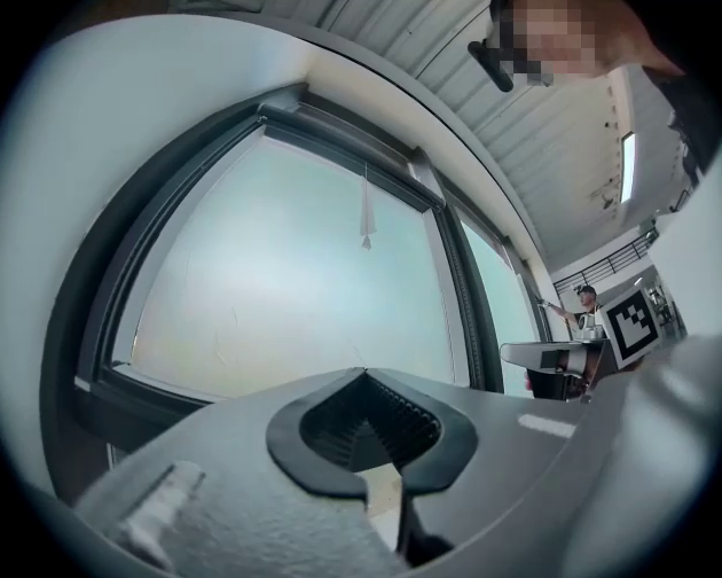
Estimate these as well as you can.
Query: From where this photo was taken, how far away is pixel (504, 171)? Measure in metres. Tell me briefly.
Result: About 1.267 meters from the camera.
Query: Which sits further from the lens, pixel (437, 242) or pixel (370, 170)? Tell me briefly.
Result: Farther: pixel (437, 242)
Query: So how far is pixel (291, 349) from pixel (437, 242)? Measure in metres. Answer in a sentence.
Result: The distance is about 0.640 meters.
